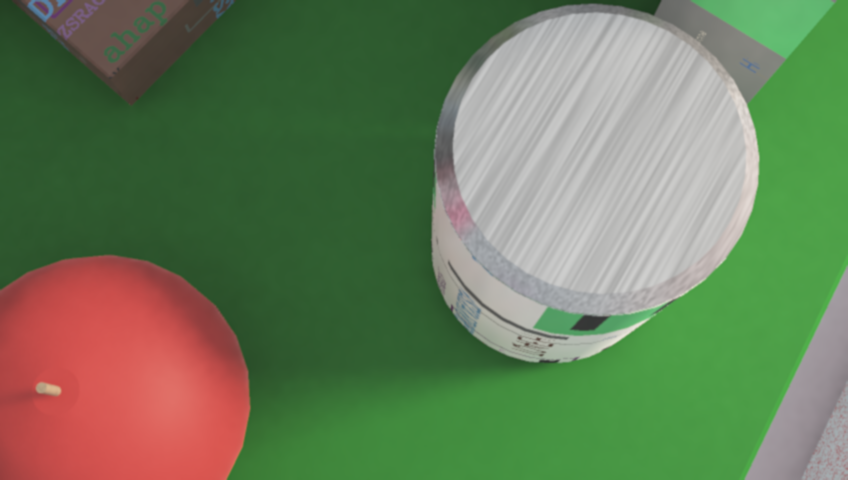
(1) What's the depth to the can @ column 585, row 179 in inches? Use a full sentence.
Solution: From where the picture was taken, the can @ column 585, row 179 is about 9.4 inches away.
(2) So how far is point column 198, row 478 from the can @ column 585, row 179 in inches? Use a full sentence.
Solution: The straight-line distance between point column 198, row 478 and the can @ column 585, row 179 is 5.1 inches.
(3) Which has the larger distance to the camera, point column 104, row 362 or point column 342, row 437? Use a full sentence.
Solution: Of point column 104, row 362 and point column 342, row 437, the camera is farther from point column 342, row 437.
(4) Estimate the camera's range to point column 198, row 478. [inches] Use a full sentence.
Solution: From the viewpoint of this photo, point column 198, row 478 is 11.0 inches away.
